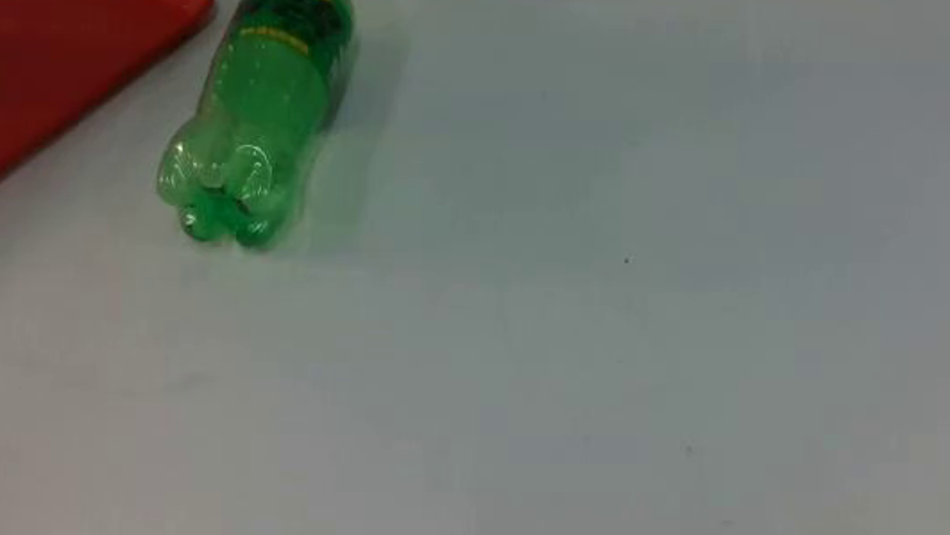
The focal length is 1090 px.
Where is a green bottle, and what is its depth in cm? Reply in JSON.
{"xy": [233, 167], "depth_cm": 50.5}
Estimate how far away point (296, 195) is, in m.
0.540
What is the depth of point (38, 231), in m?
0.545
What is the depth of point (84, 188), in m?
0.565
